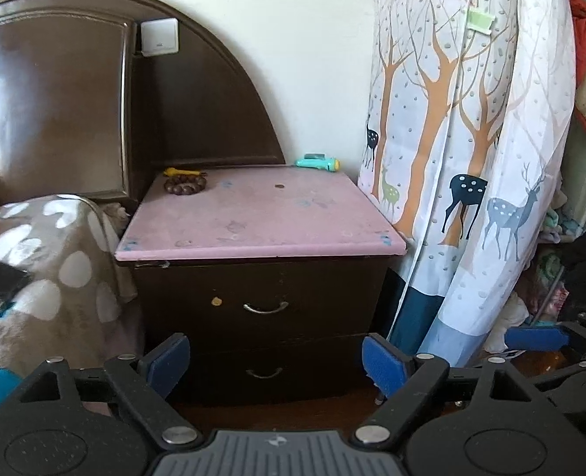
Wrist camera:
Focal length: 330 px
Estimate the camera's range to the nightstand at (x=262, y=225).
56 centimetres
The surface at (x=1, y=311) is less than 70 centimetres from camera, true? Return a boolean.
true
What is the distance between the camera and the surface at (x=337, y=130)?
82 centimetres
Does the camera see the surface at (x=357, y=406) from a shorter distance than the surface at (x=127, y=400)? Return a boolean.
false
